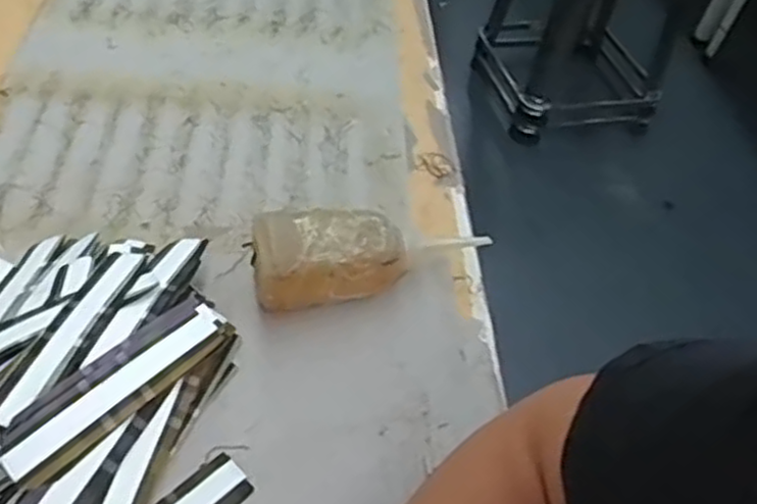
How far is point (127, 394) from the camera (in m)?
0.436
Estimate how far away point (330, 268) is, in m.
0.496
